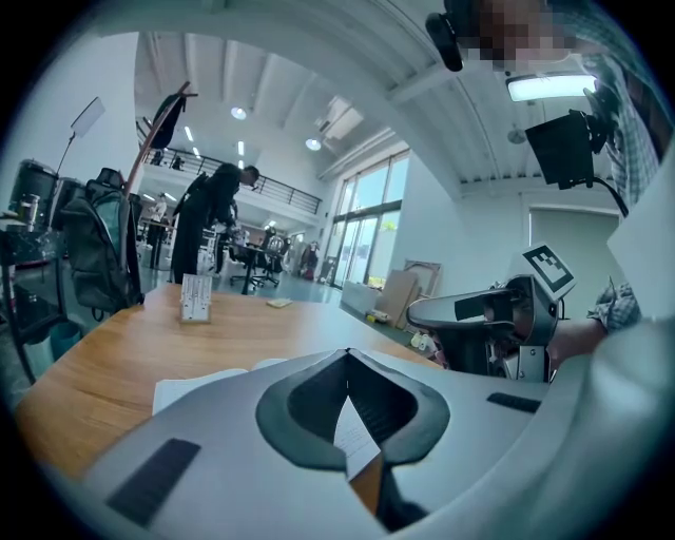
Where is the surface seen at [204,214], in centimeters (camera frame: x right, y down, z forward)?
(-125.8, -49.4, 115.2)

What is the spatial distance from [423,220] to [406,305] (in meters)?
1.646

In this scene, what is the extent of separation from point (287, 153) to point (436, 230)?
222.32 inches

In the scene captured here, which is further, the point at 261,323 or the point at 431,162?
the point at 431,162

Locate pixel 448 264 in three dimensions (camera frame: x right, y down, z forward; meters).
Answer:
(1.736, -0.072, 2.329)

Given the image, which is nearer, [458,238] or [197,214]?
[197,214]

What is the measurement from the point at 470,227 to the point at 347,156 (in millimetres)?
4362

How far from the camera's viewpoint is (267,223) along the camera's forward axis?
5.814 meters

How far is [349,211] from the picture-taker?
522.3 cm

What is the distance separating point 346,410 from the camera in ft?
0.801

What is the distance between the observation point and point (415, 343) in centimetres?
200.8

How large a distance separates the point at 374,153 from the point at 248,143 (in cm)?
429.5

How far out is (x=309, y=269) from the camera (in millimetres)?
5327

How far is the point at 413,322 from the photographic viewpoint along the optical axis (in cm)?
15.4

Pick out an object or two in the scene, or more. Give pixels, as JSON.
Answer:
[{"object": "pages", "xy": [177, 392]}]

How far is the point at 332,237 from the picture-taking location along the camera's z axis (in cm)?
558.6

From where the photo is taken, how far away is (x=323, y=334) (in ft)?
1.923

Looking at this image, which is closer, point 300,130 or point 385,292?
point 385,292
